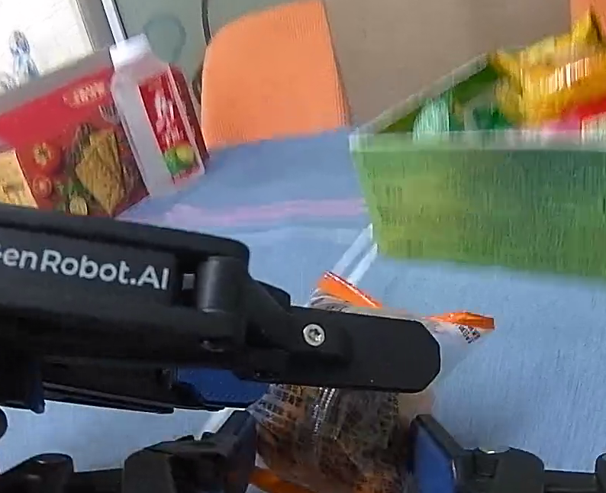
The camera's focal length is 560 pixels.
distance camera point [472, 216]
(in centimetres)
Approximately 25 cm.
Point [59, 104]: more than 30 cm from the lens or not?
Yes.
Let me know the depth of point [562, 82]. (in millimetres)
Approximately 258 mm.
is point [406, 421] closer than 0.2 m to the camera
Yes.
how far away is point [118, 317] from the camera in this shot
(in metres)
Approximately 0.08 m.
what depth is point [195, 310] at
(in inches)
Approximately 3 in.
